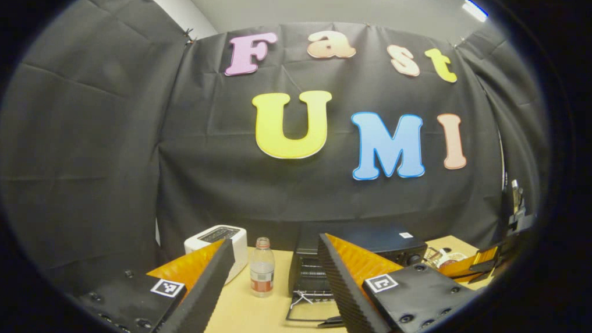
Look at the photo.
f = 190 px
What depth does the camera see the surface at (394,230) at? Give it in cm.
approximately 49 centimetres
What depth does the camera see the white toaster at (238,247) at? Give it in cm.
approximately 54 centimetres
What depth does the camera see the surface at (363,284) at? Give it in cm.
approximately 7 centimetres
